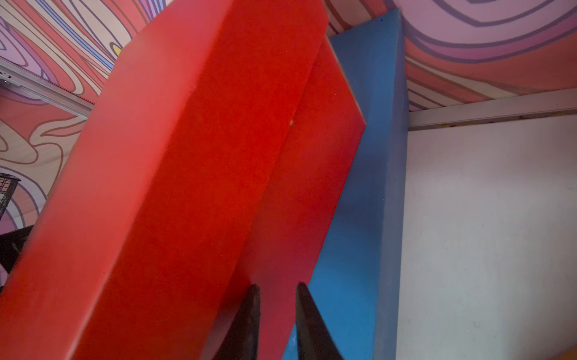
### If you ran a tape measure from the lens to each object, which of the blue shoebox at (368, 187) or the red shoebox at (171, 171) would give the smaller reading?
the red shoebox

### If you packed items into a bag while scanning the picture left to right, would the blue shoebox at (368, 187) go in after the red shoebox at (171, 171)?
yes

### Suppose the picture is spun 180°: on which side of the red shoebox at (171, 171) does the blue shoebox at (368, 187) land, left or right?
left

### Does the red shoebox at (171, 171) fail to be farther from the lens than the blue shoebox at (368, 187)?
yes

